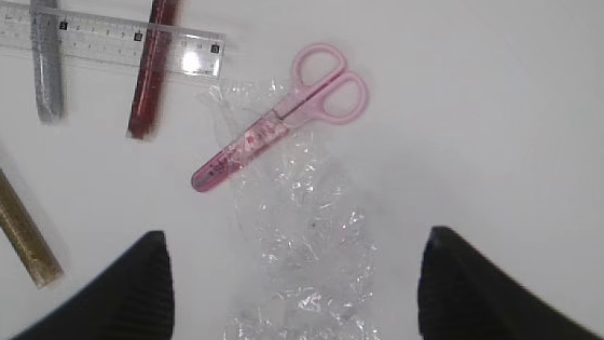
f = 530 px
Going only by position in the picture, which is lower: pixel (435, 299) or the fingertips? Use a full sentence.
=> Pixel (435, 299) is lower in the picture.
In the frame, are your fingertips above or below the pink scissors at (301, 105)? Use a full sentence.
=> In the frame, the fingertips are below the pink scissors at (301, 105).
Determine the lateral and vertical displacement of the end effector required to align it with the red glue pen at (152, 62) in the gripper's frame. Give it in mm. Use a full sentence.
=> The in-plane displacement from the gripper axis to the red glue pen at (152, 62) amounts to 83 millimetres to the left and 23 millimetres down.
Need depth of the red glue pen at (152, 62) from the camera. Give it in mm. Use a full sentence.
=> The estimated depth of the red glue pen at (152, 62) from the camera is 330 millimetres.
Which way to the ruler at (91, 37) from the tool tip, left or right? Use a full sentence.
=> The ruler at (91, 37) is positioned to the gripper's left.
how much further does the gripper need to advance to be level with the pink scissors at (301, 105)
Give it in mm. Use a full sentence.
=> Looking down the gripper's axis, the fingertips are behind the pink scissors at (301, 105) by 205 millimetres.
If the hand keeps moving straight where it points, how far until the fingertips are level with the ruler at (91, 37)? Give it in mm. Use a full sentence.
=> Measured along the approach axis, the fingertips are short of the ruler at (91, 37) by 234 millimetres.
